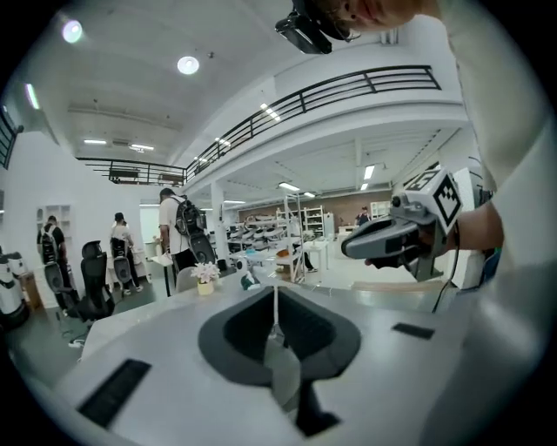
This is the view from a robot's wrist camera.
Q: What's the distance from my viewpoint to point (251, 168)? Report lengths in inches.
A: 110.8 in
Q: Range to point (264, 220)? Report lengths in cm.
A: 273.2 cm
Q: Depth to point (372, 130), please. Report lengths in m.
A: 1.463 m
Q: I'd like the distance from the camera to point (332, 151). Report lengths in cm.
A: 268.7 cm
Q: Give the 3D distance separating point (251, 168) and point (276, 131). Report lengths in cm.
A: 103.0 cm
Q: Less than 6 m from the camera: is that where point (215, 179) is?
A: yes
